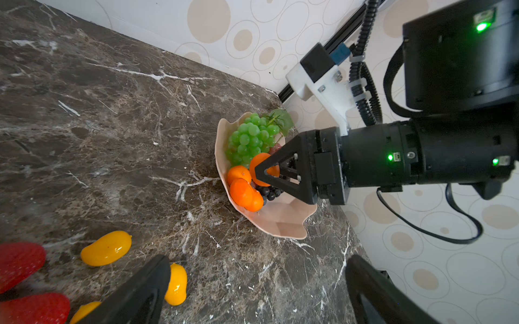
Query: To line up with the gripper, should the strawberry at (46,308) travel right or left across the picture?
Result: right
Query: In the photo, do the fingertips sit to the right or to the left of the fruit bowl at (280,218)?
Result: left
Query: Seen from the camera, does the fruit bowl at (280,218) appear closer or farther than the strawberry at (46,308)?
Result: farther
